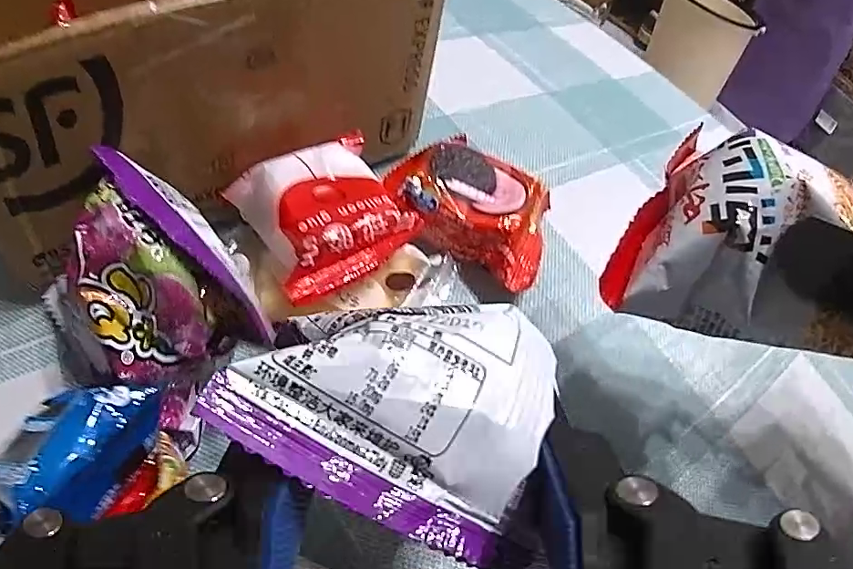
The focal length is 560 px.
Query: If this photo were flipped horizontally, left to right, would the blue packet seen at (73,460) be on the left or right side of the red-and-white packet seen at (328,222)?
Result: right
Query: If each half of the frame held a separate inventory, which half's inventory, right or left, would contain the blue packet seen at (73,460)?
Result: left
Query: If the gripper were directly over the red-and-white packet seen at (328,222) but should be over the purple grape-print packet seen at (146,295), which way should it shift to correct the error, right or left?
Result: left
